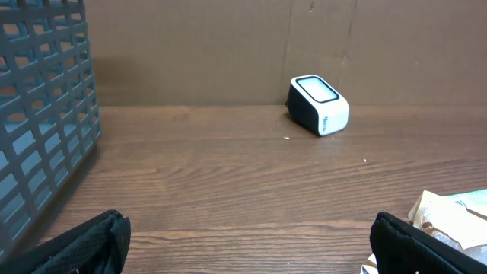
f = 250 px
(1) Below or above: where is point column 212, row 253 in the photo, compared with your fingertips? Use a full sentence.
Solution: In the photo, point column 212, row 253 is below the fingertips.
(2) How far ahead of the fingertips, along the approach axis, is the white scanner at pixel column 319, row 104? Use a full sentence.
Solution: Ignoring sideways offset, the white scanner at pixel column 319, row 104 is ahead of the fingertips along the gripper's axis by 38.5 cm.
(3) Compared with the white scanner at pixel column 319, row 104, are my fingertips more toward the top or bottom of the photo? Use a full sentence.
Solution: The fingertips are closer to the bottom edge than the white scanner at pixel column 319, row 104.
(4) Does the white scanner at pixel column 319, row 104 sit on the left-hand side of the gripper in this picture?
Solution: no
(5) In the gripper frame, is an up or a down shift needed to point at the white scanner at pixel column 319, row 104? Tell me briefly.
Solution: Go down.
